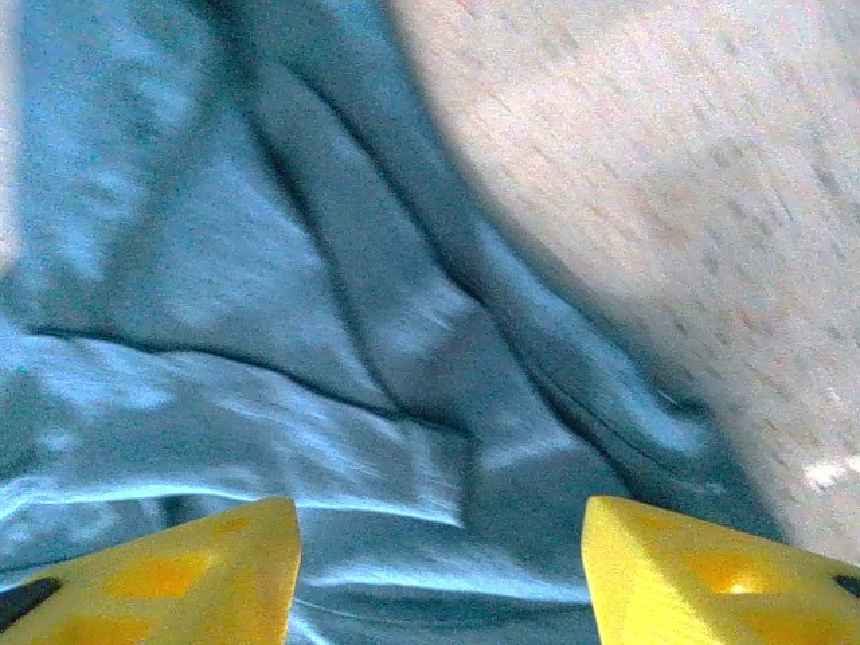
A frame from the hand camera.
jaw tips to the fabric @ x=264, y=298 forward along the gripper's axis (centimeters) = 10.1
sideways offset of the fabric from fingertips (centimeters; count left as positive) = 6.1
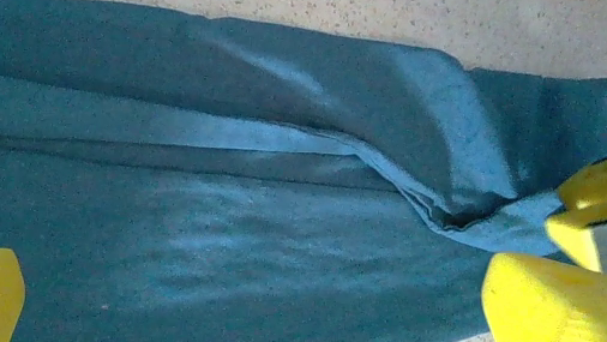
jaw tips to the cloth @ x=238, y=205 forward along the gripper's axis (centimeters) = 14.6
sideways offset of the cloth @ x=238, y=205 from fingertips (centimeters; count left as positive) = 0.8
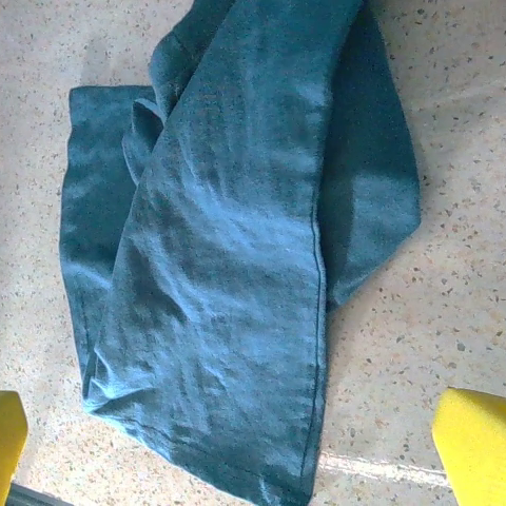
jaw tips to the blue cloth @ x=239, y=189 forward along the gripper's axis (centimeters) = 12.7
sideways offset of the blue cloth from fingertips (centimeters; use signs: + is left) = -0.7
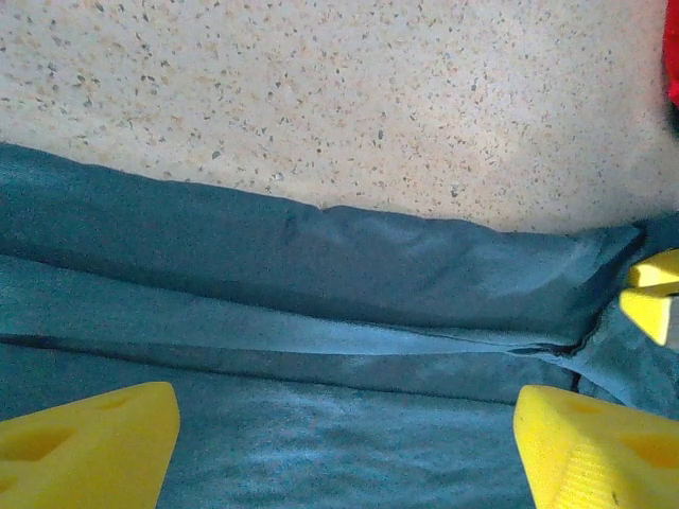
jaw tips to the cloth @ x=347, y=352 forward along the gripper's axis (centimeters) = 11.1
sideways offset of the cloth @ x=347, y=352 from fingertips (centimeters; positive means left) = -0.1
